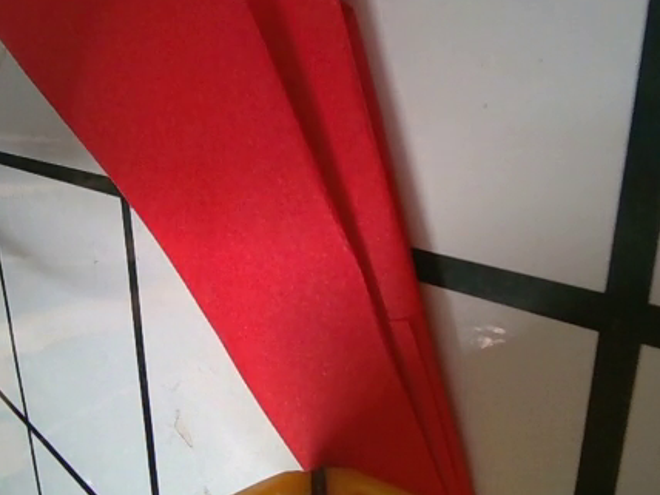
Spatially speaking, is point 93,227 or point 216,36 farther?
point 93,227

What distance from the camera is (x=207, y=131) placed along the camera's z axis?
0.284 ft

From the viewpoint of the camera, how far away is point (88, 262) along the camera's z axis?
14.8cm

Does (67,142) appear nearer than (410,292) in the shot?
No

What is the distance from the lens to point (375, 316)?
75 millimetres

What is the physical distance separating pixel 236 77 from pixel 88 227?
8.0 cm

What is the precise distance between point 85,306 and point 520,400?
0.122m

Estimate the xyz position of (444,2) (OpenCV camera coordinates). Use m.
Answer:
(0.012, -0.026, 0.066)

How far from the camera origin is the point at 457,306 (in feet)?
0.235

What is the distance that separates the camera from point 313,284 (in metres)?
0.080

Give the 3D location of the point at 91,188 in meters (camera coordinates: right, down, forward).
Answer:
(-0.054, -0.013, 0.137)

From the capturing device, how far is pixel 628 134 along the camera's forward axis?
5.5 cm

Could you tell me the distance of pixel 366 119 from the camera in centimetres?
7.1

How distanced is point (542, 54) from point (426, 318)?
32 mm

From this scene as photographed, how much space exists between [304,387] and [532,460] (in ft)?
0.109

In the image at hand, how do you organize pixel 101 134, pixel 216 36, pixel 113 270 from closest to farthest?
pixel 216 36 → pixel 101 134 → pixel 113 270

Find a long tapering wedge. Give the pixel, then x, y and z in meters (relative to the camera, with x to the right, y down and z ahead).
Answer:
(233, 165), at (-0.013, -0.011, 0.085)

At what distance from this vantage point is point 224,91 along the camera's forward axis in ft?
0.268
